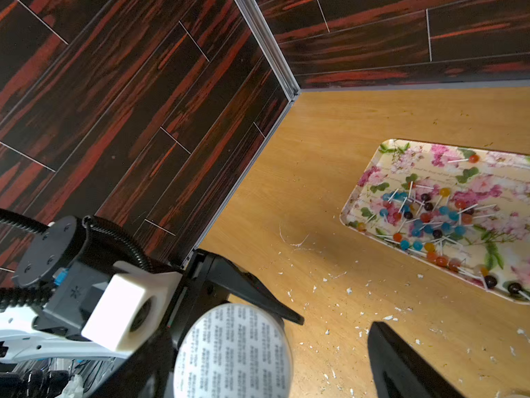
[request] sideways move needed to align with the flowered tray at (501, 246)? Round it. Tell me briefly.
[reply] 34 centimeters right to line up with the flowered tray.
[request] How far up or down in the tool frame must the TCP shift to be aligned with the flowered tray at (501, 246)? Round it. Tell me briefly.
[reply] The gripper should go 11 centimeters down.
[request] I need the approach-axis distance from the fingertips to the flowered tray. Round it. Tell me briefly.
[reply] 21 centimeters ahead.
